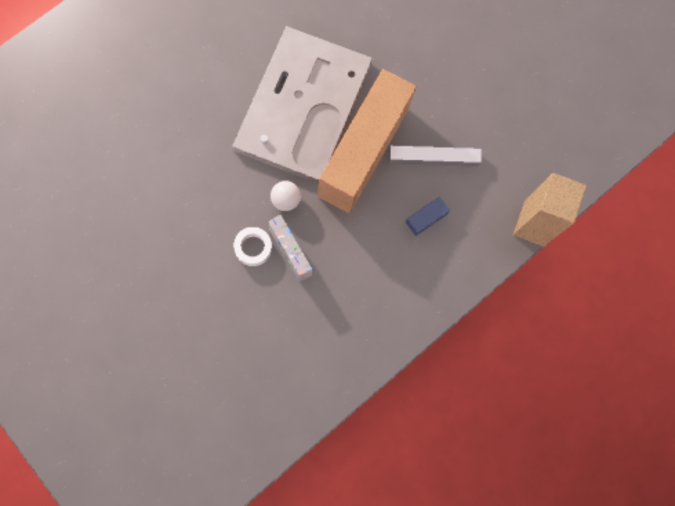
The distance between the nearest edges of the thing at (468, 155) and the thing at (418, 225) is 2 inches.
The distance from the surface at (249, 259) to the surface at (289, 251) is 2 inches.
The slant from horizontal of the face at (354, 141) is 0 degrees.
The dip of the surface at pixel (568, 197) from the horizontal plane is 0 degrees.
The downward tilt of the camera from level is 77 degrees.
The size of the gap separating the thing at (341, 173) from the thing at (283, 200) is 1 inch.
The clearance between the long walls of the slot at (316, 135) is 2 inches.
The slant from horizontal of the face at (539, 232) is 90 degrees.
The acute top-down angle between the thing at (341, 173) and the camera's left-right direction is 61 degrees.
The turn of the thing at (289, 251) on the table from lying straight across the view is 60 degrees.
